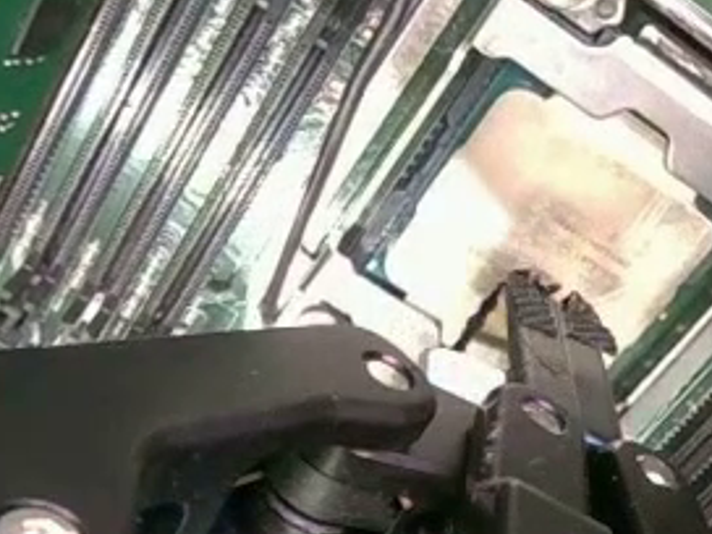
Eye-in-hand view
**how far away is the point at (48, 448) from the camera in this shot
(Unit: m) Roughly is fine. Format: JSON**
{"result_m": 0.08}

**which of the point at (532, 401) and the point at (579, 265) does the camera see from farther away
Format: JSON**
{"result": "point at (579, 265)"}

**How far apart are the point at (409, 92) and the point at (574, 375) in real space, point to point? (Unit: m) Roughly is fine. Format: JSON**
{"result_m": 0.05}

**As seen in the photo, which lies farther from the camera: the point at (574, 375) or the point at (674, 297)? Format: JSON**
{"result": "point at (674, 297)"}

